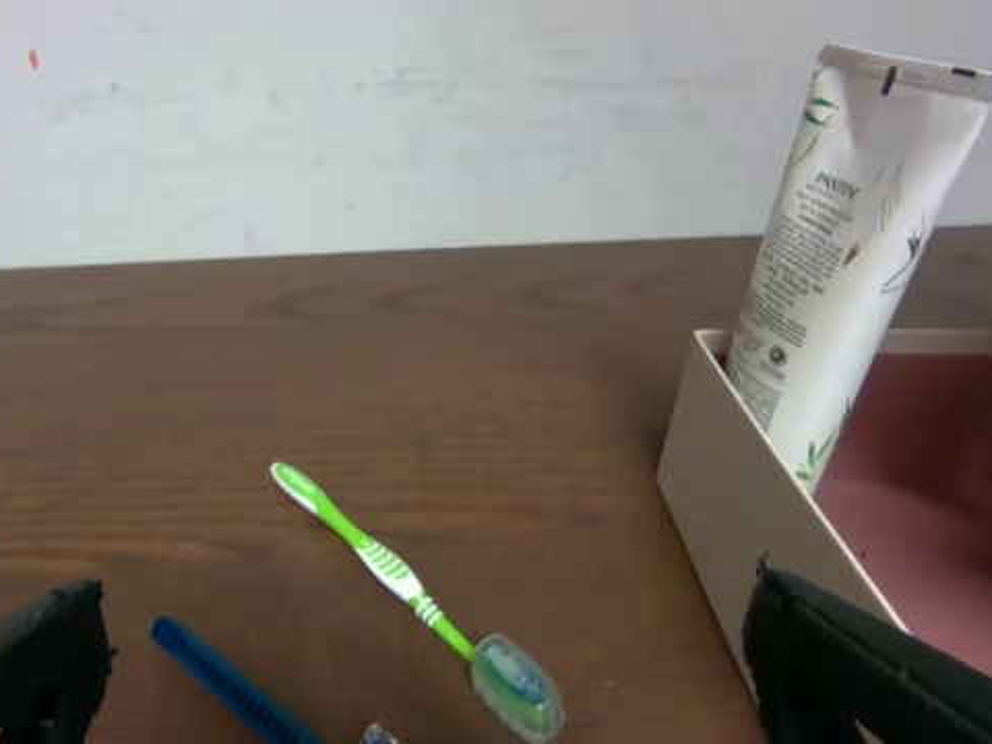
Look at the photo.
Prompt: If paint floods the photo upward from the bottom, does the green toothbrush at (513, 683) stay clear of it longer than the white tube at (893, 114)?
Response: No

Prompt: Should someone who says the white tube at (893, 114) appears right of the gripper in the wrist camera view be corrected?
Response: No

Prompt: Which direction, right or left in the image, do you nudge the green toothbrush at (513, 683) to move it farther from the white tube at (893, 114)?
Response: Left

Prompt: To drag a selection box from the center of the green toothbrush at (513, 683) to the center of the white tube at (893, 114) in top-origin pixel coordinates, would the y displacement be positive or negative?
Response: Negative

